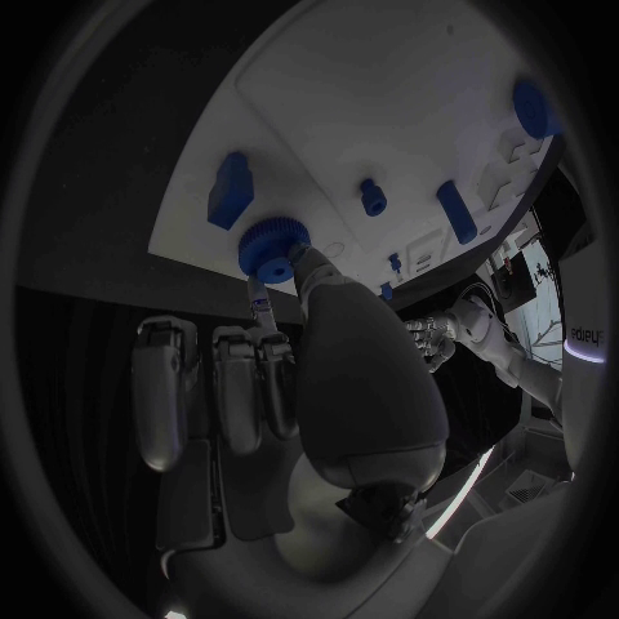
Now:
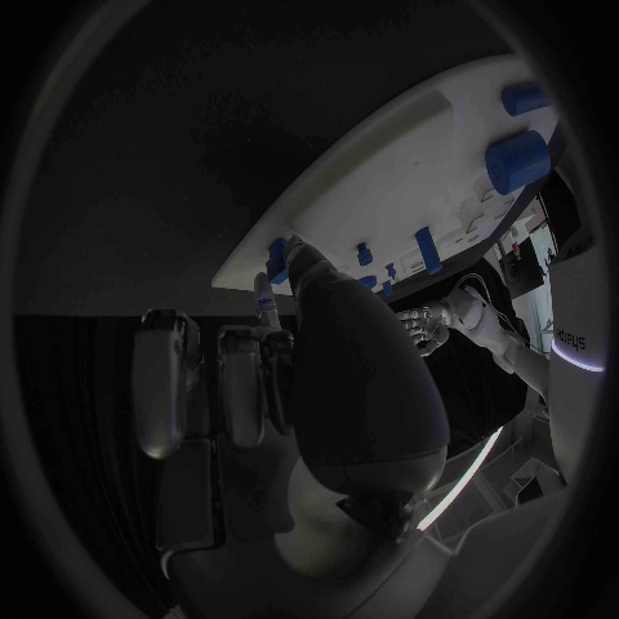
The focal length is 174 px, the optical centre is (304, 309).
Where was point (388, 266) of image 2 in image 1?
[392, 256]
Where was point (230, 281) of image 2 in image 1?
[177, 250]
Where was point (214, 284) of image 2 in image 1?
[158, 254]
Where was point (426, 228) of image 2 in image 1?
[450, 183]
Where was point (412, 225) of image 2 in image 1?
[435, 171]
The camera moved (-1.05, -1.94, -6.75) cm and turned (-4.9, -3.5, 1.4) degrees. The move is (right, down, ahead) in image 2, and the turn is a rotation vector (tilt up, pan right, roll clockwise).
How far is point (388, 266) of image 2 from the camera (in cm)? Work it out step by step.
Match in image 1: (392, 256)
Lens distortion: too large to triangulate
Depth by eye ≈ 26.1 cm
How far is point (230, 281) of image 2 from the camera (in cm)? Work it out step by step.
Match in image 1: (177, 250)
Lens distortion: too large to triangulate
Depth by eye ≈ 18.1 cm
